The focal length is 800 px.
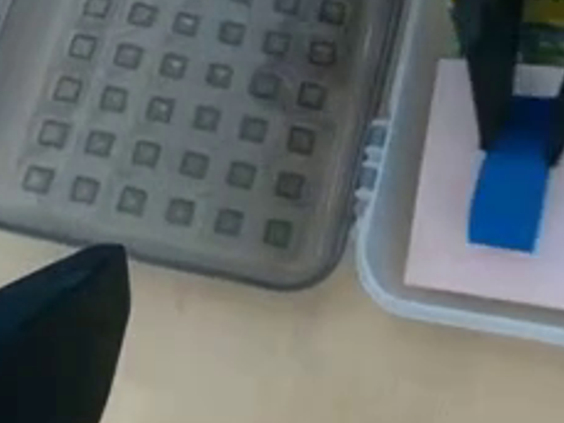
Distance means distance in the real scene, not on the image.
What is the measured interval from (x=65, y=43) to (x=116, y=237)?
8.3 centimetres

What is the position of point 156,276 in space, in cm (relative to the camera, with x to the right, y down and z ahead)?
(-4.3, 2.2, 28.4)

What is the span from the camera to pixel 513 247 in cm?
22.6

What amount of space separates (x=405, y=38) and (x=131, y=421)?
0.16 meters

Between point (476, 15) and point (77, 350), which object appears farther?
point (476, 15)

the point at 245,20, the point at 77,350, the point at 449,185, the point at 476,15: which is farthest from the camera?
the point at 245,20

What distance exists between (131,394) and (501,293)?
12.6 centimetres

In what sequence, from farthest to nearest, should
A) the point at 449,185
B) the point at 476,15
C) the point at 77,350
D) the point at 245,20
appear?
the point at 245,20, the point at 449,185, the point at 476,15, the point at 77,350

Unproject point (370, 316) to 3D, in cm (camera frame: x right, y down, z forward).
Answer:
(3.0, 3.4, 26.6)

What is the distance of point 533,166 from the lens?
8.92 inches

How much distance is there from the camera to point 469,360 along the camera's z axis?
257mm

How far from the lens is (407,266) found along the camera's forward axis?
0.839ft

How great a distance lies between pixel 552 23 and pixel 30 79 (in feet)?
0.63

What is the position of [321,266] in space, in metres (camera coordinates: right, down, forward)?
(0.014, 0.018, 0.268)

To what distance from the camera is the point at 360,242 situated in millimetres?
244

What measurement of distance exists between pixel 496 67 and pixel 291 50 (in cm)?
9.9

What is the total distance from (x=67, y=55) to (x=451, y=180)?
156mm

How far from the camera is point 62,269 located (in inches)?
4.03

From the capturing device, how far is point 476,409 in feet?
0.83

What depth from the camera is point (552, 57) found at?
24.8 centimetres

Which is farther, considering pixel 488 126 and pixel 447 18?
pixel 447 18

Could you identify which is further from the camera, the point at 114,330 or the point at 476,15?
the point at 476,15

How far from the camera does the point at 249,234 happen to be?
275mm
